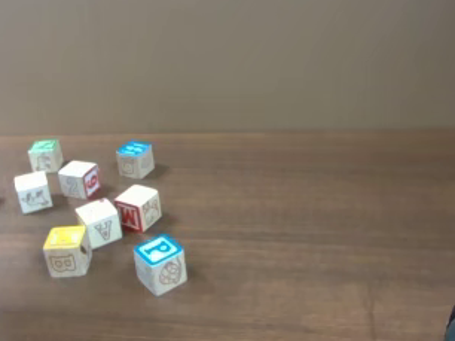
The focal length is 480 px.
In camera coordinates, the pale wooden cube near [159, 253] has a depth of 36.7 centimeters.
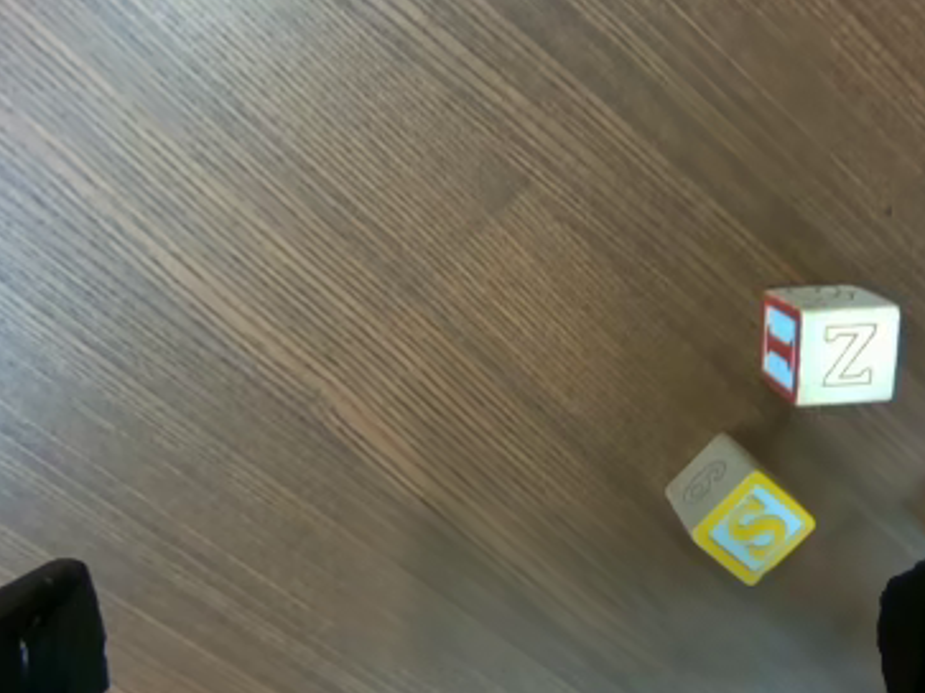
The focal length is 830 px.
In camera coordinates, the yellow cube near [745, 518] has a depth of 25.3 centimeters.
